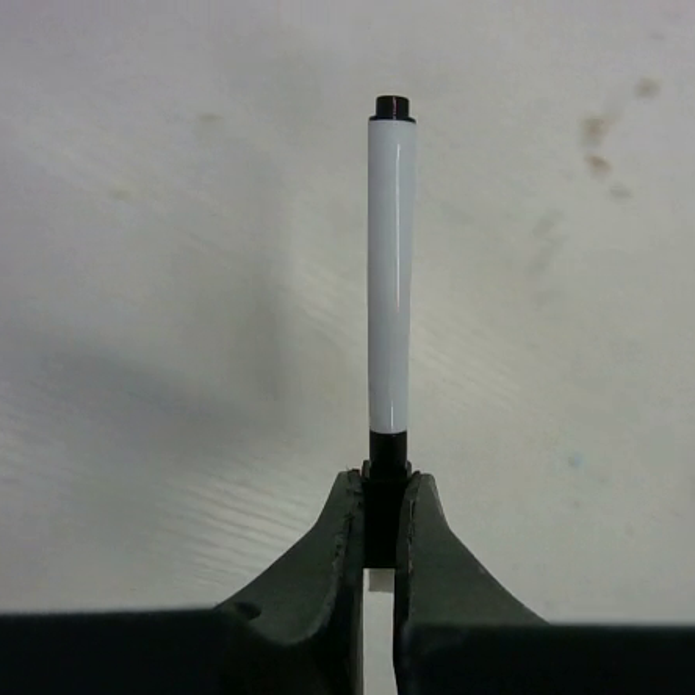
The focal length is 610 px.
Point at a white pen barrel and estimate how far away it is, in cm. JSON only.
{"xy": [390, 129], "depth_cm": 12.0}
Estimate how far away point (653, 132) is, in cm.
24.1
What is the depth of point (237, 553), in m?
0.204
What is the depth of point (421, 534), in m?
0.101
